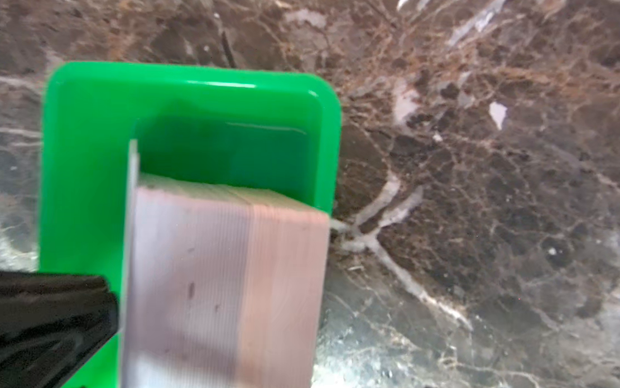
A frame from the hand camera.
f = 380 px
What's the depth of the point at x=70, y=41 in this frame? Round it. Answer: ~15 centimetres
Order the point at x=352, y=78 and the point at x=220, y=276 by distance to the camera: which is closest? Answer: the point at x=220, y=276
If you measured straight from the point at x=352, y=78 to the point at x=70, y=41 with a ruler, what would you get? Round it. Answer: ~12 centimetres
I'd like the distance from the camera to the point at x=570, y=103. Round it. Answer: ~14 centimetres
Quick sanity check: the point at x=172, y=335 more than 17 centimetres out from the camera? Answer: nope
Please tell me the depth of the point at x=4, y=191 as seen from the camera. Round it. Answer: ~16 centimetres
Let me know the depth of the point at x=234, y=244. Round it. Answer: ~10 centimetres
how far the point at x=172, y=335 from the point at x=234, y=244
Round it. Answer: ~3 centimetres
